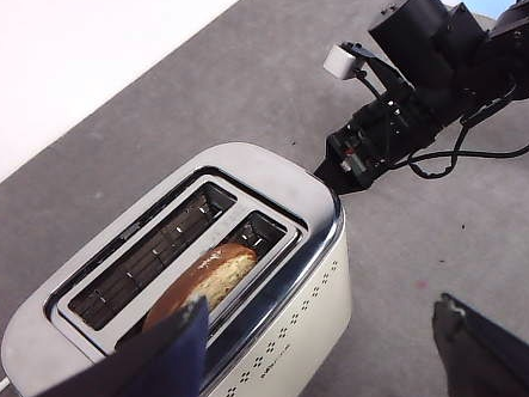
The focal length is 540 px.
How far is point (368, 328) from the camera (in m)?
0.548
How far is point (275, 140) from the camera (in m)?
0.720
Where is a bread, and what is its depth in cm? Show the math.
Location: (211, 278)
Opposite edges: (182, 273), (215, 306)
Apparent span = sqrt((215 - 182)^2 + (306 - 273)^2) = 47 px
Physical span: about 3.3 cm
Distance = focal length * physical span / apparent span = 540 * 3.3 / 47 = 37.9 cm
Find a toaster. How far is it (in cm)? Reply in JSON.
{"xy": [275, 328], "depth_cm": 37.9}
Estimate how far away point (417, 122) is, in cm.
51.9
